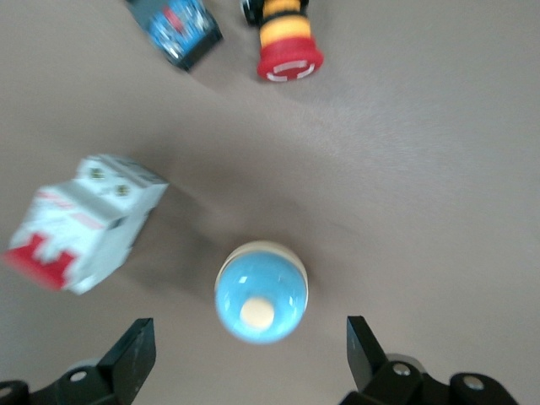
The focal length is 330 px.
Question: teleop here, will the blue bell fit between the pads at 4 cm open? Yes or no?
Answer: no

